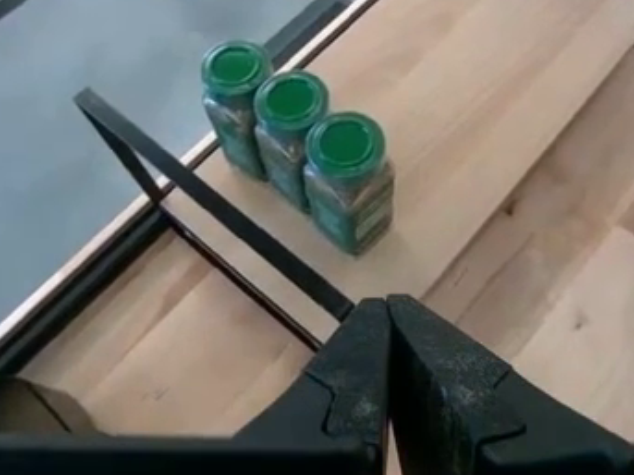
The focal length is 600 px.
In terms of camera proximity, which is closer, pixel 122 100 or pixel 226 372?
pixel 226 372

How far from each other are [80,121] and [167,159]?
1.35 m

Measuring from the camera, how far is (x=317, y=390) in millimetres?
70

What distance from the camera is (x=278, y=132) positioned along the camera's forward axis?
13.59 inches

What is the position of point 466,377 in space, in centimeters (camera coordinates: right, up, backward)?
(1.8, -1.7, -7.2)

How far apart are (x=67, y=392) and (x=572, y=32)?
0.49 m

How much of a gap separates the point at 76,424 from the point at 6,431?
9.2 centimetres

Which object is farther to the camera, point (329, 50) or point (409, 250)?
point (329, 50)

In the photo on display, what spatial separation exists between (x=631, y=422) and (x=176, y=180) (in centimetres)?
33.2

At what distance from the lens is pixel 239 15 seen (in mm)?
1634

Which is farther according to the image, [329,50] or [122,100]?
[122,100]

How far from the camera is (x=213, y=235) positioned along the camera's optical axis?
438 mm

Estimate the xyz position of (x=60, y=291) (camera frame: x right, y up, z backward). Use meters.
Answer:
(-0.195, -0.040, -0.456)

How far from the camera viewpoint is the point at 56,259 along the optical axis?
137.1cm

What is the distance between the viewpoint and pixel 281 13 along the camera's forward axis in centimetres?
162.3

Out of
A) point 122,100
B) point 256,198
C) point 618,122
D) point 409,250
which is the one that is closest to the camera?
point 409,250

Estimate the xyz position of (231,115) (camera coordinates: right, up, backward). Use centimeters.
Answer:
(-5.3, 7.7, -37.5)

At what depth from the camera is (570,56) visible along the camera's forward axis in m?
0.48

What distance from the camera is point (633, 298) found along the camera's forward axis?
0.43 metres

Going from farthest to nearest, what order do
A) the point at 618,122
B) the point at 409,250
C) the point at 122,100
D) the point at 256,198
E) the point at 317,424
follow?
the point at 122,100 → the point at 618,122 → the point at 256,198 → the point at 409,250 → the point at 317,424

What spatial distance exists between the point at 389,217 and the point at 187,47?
1358 mm

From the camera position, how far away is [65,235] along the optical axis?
4.577 feet

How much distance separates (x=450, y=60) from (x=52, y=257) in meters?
1.16
